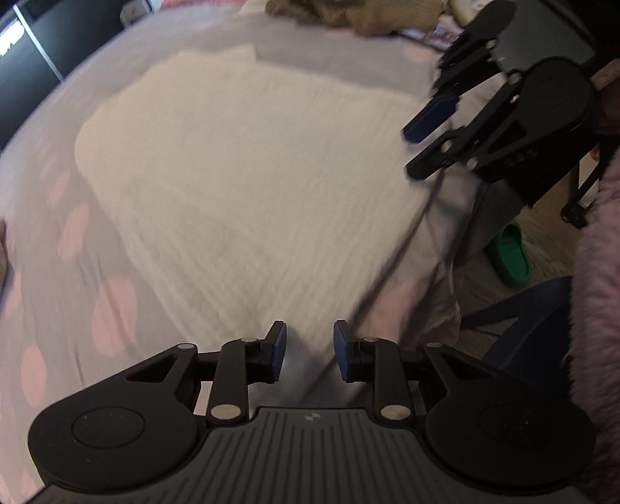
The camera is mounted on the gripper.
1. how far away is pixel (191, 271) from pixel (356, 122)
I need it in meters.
approximately 0.189 meters
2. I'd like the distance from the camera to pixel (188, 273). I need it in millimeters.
approximately 211 millimeters
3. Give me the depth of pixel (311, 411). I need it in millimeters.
approximately 61 millimeters
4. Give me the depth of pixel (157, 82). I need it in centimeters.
approximately 30.3 centimeters
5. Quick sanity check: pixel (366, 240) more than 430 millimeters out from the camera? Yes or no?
no
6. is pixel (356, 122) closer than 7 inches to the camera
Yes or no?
no
